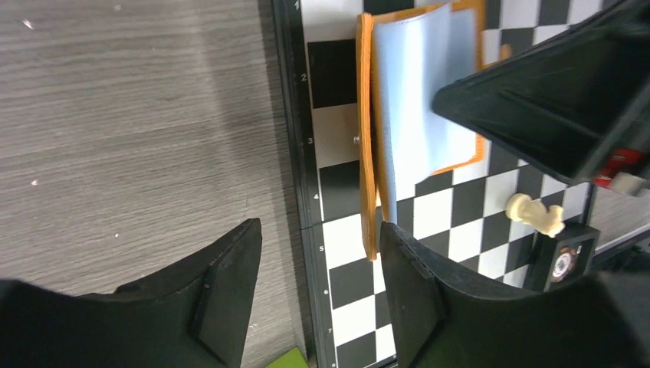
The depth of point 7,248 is 0.166 meters.
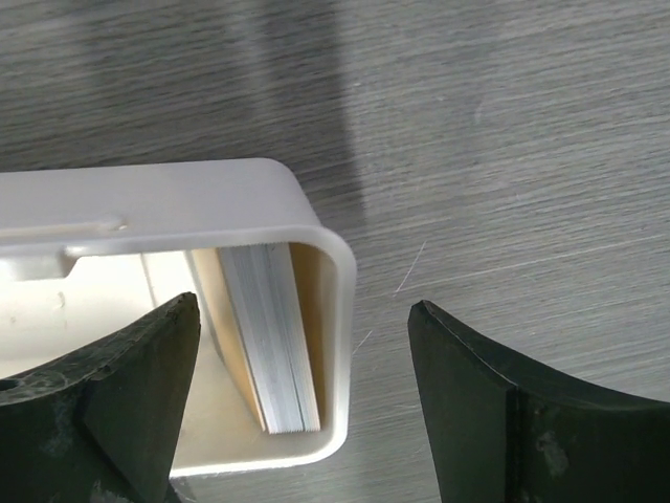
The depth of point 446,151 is 0.168 meters.
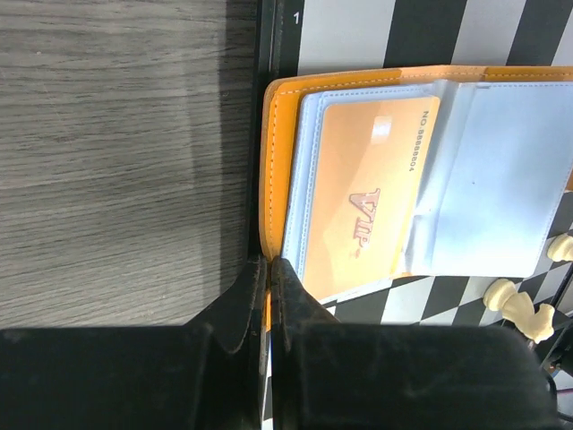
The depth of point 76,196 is 0.130 meters.
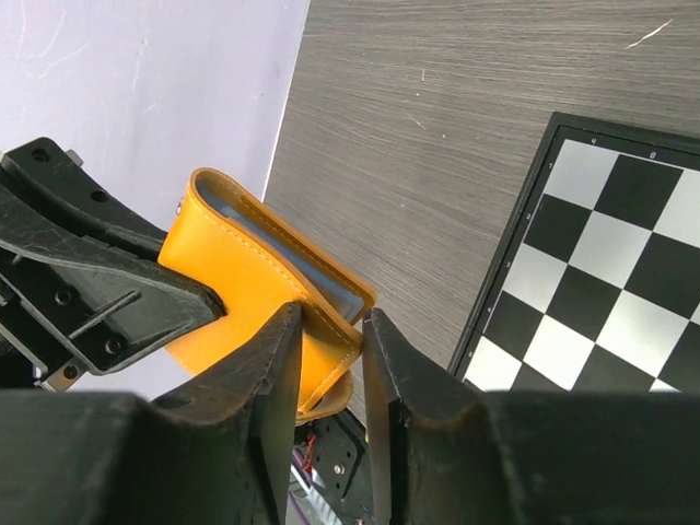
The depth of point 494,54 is 0.371 meters.
